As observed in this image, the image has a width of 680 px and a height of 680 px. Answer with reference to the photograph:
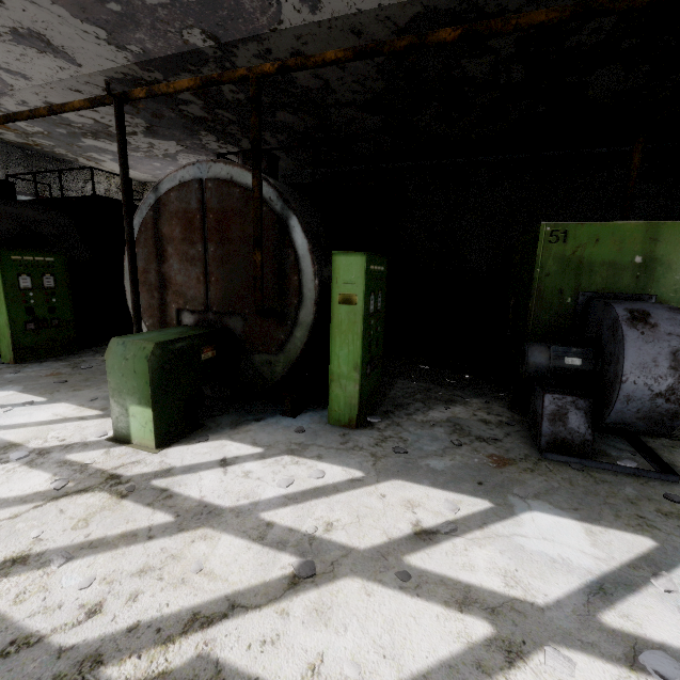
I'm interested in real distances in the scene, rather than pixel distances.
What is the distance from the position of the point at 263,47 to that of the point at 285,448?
837cm

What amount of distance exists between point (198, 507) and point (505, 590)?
2637mm

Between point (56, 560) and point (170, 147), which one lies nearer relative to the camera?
point (56, 560)

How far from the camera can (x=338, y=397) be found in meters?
4.89

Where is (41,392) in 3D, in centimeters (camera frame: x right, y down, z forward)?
(-516, 90, 590)

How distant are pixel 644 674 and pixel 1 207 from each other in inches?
492

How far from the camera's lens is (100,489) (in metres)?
3.41

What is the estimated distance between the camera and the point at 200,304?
5.37 metres

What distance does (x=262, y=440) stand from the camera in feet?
14.7

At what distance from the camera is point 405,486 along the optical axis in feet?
11.9

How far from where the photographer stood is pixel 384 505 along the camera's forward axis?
10.9 feet

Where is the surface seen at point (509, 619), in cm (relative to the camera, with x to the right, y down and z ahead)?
(111, 184, 224)

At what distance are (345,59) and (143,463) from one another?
4990 mm

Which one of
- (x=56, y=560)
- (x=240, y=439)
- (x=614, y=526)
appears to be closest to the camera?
(x=56, y=560)

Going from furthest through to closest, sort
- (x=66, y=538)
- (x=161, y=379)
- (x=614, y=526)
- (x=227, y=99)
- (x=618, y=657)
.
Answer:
(x=227, y=99) → (x=161, y=379) → (x=614, y=526) → (x=66, y=538) → (x=618, y=657)

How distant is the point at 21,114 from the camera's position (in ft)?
17.8

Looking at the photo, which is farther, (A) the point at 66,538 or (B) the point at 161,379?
(B) the point at 161,379

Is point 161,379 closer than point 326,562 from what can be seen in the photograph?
No

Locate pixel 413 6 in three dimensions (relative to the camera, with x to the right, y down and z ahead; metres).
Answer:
(1.32, -5.99, 6.15)

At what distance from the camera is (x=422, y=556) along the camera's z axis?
2.72 meters

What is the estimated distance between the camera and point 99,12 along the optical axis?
6534mm

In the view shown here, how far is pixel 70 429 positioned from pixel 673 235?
8.43 m

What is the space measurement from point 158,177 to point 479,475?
21.5 meters
